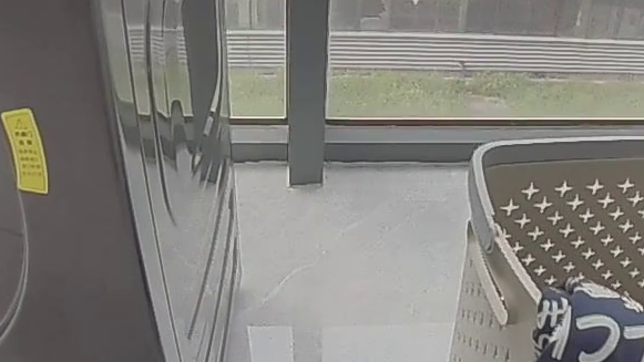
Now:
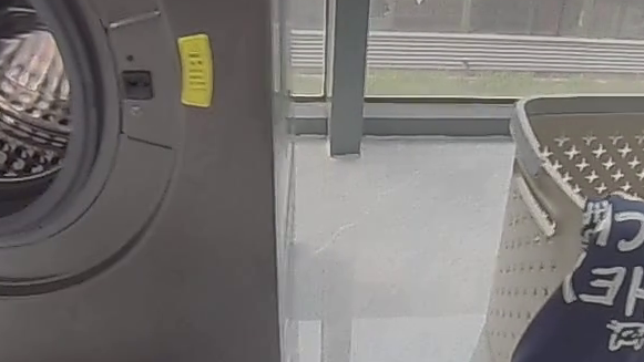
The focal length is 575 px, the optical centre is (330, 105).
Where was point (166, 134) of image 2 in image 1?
[10, 220]
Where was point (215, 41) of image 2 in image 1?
[42, 117]
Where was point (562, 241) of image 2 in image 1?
[517, 334]
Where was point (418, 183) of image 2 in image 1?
[383, 218]
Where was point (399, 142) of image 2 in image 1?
[367, 169]
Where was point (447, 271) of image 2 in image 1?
[407, 324]
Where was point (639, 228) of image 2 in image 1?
[605, 337]
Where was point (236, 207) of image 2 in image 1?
[105, 302]
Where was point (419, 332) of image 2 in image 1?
out of view
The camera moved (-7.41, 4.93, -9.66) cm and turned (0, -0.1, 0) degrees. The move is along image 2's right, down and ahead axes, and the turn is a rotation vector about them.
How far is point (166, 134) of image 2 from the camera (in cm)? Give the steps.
In image 1: (10, 220)
Lens distortion: too large to triangulate
Depth ~ 42.6 cm
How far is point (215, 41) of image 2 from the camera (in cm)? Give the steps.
In image 1: (42, 117)
Lens distortion: too large to triangulate
Depth ~ 38.7 cm
